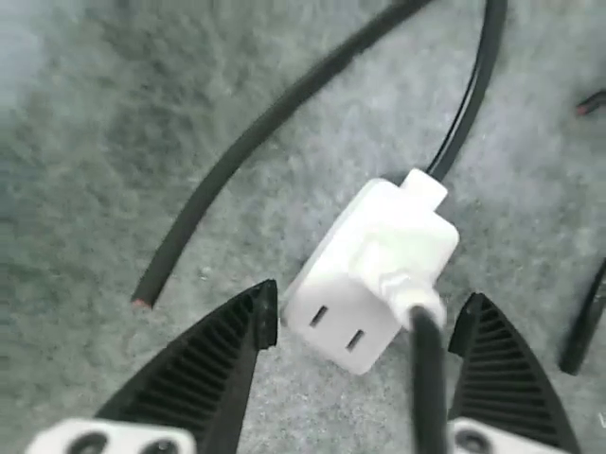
Prompt: What's the camera's distance to the spot at pixel (574, 363)? No need to be exact.
Response: 14 cm.

Prompt: Given the spot at pixel (539, 142) and the spot at pixel (73, 331), return the one closer to the camera.
Response: I'd say the spot at pixel (539, 142).

Prompt: Let me know the depth of the spot at pixel (108, 112). No need to be exact.
Response: 13 cm, roughly.

